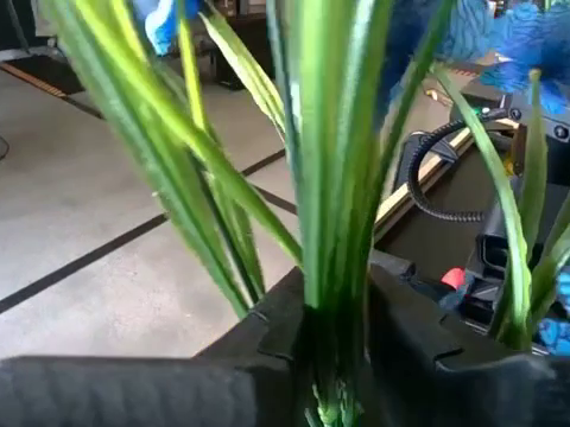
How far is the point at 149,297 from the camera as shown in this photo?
155.4 cm

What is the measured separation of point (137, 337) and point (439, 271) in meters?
1.260

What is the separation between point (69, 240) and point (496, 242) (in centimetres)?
196.6

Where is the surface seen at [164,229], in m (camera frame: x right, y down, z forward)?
(-0.580, 0.078, 1.897)

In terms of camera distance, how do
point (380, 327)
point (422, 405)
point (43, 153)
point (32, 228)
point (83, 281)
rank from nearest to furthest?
point (422, 405), point (380, 327), point (83, 281), point (32, 228), point (43, 153)

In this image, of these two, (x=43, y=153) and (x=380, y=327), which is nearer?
(x=380, y=327)

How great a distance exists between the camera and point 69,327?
1.436 metres

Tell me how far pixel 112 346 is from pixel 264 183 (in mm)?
1185

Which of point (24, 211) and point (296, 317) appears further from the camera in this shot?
point (24, 211)

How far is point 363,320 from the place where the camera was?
0.093 meters

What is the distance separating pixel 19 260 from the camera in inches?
68.11

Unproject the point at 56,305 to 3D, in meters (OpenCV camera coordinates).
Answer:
(-0.882, 0.357, 1.526)

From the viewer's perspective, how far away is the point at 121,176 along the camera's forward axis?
229.9cm

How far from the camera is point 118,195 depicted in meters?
2.137

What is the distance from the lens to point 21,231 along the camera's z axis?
1.882 m

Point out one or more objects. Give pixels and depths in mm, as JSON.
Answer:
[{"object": "stems", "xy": [333, 178], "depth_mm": 78}]

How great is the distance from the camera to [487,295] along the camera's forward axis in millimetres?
207

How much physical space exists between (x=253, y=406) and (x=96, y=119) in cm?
333.3
